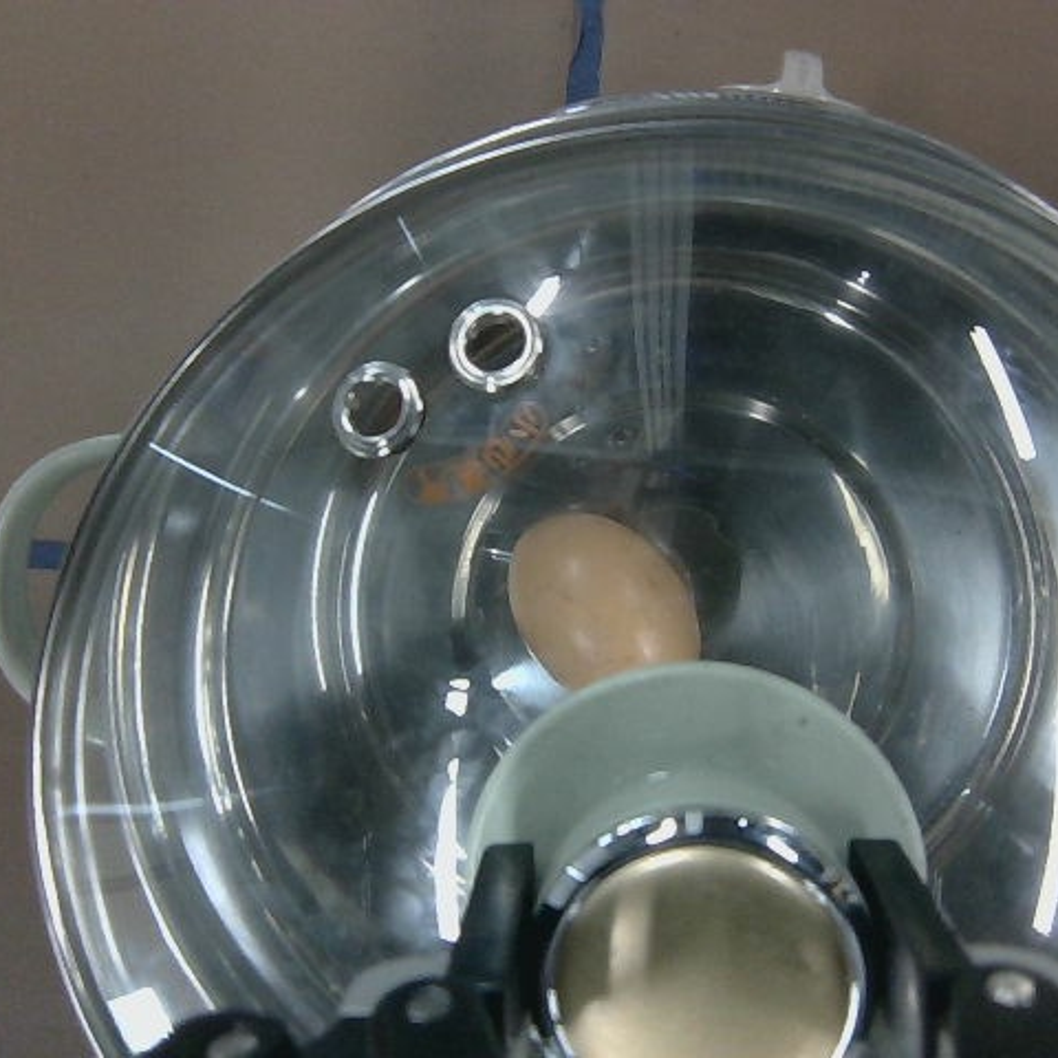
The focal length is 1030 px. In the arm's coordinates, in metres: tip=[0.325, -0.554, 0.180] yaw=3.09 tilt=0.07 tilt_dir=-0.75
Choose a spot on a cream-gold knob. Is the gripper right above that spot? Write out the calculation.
Cream-gold knob: pixel (697, 970)
Spot straight below the gripper: (688, 898)
Gap right in the picture ≈ 0.001 m
Gap up in the picture ≈ 0.005 m, ignoring height (the point only appears below the landing spot because of the viewpoint)
Picture right, in the arm's axes = (cos(yaw), sin(yaw)) = (cos(3.09), sin(3.09)) = (-0.999, 0.052)
Picture up, in the arm's axes = (-sin(yaw), cos(yaw)) = (-0.052, -0.999)
Move = gap right * picture right + gap up * picture up = 0.001 * (-0.999, 0.052) + 0.005 * (-0.052, -0.999) = (-0.001, -0.005) m
New position = tip + move = (0.325, -0.554) + (-0.001, -0.005) = (0.324, -0.559) m
Distance to move = sqrt((-0.001)^2 + (-0.005)^2) = 0.005 m
Lined up (within 0.02 m)? 0.005 < 0.02, so yes
